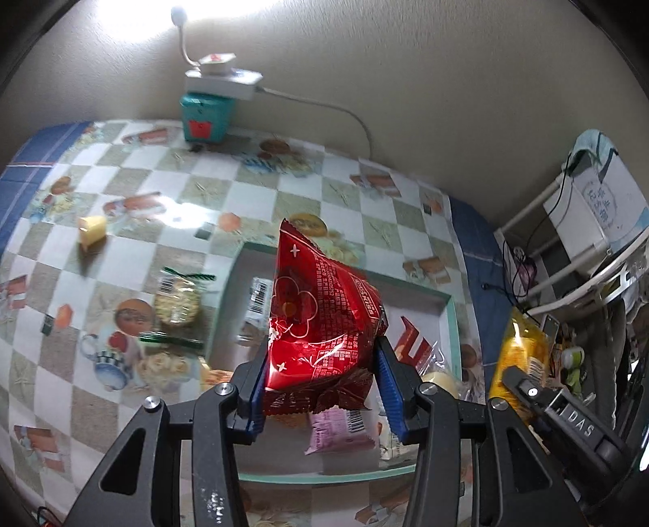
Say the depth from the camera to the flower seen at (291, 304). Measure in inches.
Roughly 4.0 inches.
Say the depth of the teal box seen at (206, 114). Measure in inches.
Roughly 11.0 inches.
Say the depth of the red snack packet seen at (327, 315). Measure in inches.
Roughly 4.0 inches.
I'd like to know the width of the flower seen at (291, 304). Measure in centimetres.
1.9 centimetres
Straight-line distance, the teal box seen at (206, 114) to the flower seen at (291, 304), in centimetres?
I'd say 34.7 centimetres.
